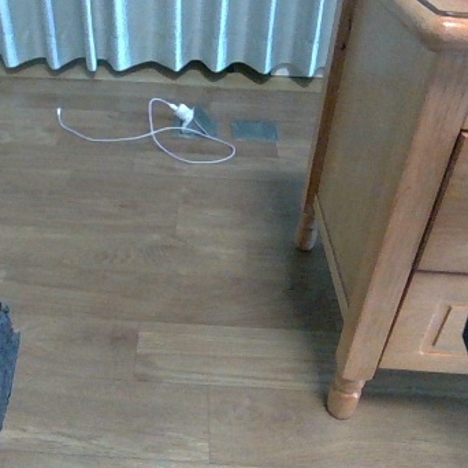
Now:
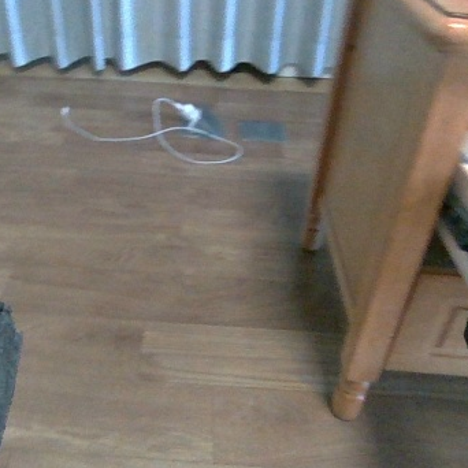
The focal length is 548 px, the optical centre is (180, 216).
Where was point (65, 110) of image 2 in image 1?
[58, 110]
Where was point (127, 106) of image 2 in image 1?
[122, 106]
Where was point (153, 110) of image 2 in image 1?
[148, 110]
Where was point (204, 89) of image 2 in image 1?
[198, 89]
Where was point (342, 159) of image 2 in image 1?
[336, 158]
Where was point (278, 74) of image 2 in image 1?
[272, 74]
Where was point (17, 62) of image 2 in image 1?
[10, 63]
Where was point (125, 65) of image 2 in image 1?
[119, 65]
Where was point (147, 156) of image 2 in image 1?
[141, 157]
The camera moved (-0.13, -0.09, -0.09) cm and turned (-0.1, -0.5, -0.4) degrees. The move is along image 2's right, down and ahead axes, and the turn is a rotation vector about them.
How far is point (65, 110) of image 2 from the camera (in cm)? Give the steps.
Same point in image 1: (58, 110)
Lens distortion: small
Corrected for the turn = (58, 110) rotated by (0.1, 0.5, 0.4) degrees = (64, 108)
Shift in y = 108 - 110 = -2 px, too small to triangulate
Depth ≈ 148.9 cm
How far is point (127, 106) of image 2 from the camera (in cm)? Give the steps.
Same point in image 1: (122, 106)
Lens distortion: small
Corrected for the turn = (122, 106) rotated by (0.1, 0.5, 0.4) degrees = (128, 105)
Shift in x = 128 - 127 = 1 px, too small to triangulate
Depth ≈ 152.4 cm
